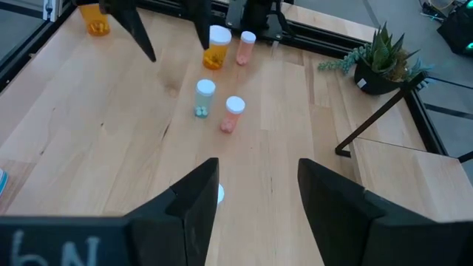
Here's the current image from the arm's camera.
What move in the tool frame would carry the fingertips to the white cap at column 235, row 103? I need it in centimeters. left 1.3 / down 2.4 / forward 23.1
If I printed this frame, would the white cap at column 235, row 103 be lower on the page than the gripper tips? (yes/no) no
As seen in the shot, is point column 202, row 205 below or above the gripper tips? below
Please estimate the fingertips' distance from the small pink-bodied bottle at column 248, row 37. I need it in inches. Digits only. 14.8
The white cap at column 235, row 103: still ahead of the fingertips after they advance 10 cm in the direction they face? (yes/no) yes
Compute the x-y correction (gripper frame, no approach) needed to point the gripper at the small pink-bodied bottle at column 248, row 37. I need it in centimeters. right 1.1 / up 6.4
